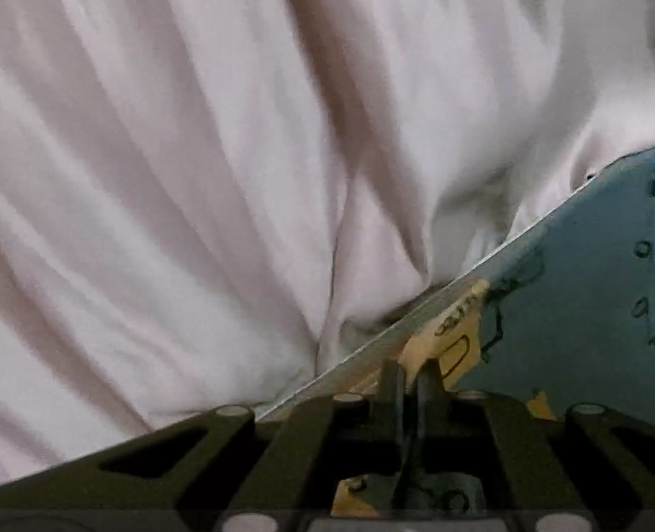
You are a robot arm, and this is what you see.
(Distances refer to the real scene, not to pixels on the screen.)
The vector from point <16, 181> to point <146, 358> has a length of 4.6 inches.
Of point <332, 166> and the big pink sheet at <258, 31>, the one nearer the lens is the big pink sheet at <258, 31>.
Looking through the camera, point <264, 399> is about 13.6 inches away.
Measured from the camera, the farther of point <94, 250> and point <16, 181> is point <94, 250>.
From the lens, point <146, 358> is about 11.0 inches away.
